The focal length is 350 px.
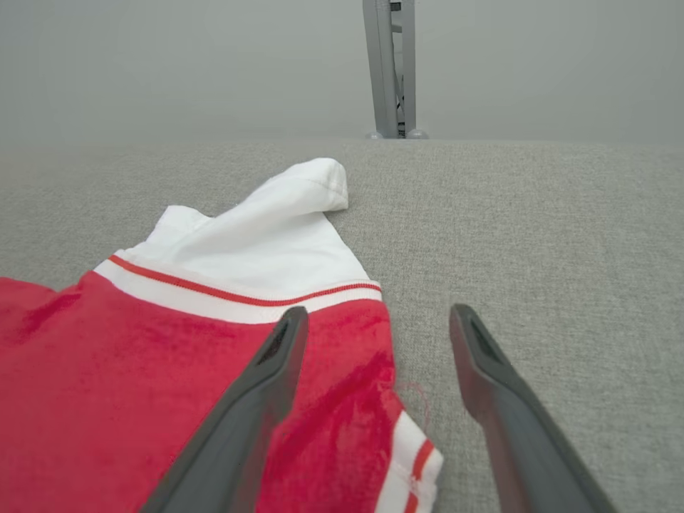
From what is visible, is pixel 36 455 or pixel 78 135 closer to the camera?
pixel 36 455

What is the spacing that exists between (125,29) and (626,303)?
0.741 metres

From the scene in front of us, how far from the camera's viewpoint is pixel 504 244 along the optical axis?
0.602 ft

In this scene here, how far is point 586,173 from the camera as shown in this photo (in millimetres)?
229

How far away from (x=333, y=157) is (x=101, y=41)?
0.566 meters

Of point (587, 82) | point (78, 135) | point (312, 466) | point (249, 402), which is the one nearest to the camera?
point (249, 402)

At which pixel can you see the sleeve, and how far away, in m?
[261,228], 0.196 m

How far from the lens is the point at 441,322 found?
5.98 inches

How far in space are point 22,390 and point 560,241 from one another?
26.1cm

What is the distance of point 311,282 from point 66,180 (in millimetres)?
280

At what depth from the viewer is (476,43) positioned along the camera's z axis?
48.3cm

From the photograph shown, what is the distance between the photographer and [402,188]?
0.784 ft

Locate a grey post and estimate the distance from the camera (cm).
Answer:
[389, 70], 54.1 cm

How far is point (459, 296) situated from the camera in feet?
0.528

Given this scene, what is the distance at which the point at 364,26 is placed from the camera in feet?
1.655

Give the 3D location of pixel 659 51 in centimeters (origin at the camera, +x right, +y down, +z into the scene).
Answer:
(40.0, -26.1, 41.4)

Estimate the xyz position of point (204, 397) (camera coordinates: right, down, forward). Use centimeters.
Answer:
(-5.3, 5.4, 13.6)

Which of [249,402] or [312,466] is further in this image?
[312,466]

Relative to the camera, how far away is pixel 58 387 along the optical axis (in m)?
0.148
